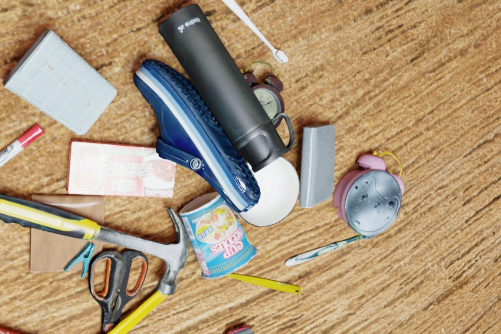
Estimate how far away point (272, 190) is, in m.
0.83
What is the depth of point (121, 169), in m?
0.78
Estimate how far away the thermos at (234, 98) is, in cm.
77.2
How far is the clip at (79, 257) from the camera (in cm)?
78.6
